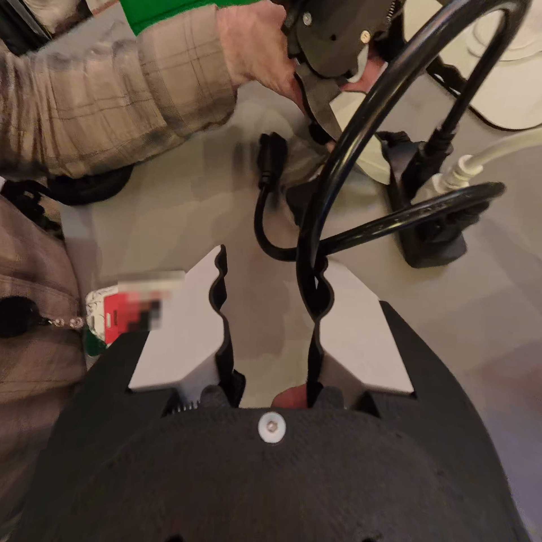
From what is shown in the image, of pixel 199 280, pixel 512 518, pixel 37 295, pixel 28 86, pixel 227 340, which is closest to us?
pixel 512 518

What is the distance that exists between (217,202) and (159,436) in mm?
255

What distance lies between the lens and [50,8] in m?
1.362

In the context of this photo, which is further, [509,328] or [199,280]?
[509,328]

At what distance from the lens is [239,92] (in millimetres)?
316

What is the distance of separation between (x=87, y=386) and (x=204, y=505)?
4.4 centimetres

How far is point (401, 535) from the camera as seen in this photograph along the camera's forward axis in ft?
0.121

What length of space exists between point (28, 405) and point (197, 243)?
19.7 cm

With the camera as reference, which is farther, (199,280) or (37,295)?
(37,295)

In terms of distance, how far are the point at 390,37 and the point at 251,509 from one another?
0.274 m

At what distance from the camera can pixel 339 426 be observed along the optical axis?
0.050 metres

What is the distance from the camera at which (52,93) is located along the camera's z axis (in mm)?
234

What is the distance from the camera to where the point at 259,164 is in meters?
0.257

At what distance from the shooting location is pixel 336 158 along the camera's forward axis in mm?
89

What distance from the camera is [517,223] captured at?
0.201 m

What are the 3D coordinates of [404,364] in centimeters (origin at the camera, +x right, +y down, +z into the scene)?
(4.0, 2.8, 6.7)

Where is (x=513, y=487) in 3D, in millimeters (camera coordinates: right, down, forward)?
(165, 147, 155)
